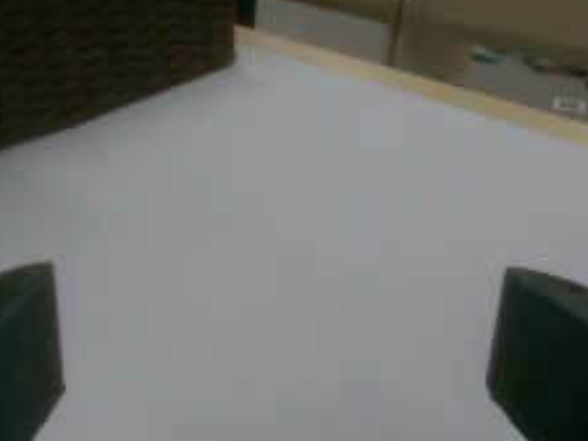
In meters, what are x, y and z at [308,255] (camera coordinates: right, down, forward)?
(0.007, 0.020, 0.313)

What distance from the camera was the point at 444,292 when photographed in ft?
0.971

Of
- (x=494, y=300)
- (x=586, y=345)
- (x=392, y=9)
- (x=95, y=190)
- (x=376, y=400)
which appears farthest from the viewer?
(x=392, y=9)

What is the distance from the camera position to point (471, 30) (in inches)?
68.00

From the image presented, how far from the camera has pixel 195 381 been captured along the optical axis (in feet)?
0.771

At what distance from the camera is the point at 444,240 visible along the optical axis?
0.335 meters

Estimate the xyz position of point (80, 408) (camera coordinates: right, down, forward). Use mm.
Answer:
(-86, 76, 218)

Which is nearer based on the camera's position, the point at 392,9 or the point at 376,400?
the point at 376,400

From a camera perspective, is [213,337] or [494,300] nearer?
[213,337]

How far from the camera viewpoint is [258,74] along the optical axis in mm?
531

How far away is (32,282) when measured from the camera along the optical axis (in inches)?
3.29

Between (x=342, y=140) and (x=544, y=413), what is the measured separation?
13.89 inches

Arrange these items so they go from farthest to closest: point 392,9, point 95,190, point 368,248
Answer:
point 392,9, point 95,190, point 368,248

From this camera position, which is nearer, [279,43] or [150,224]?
[150,224]

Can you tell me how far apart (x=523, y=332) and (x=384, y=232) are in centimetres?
24.3

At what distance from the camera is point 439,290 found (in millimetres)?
298

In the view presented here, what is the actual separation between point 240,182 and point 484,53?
2.445m

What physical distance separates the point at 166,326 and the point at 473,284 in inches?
6.18

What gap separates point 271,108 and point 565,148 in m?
0.218

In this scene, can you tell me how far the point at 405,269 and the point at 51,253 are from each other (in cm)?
19.1

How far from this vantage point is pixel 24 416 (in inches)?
3.03

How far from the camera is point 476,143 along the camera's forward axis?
1.436 feet

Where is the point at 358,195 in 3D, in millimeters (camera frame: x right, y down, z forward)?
(39, -15, 368)
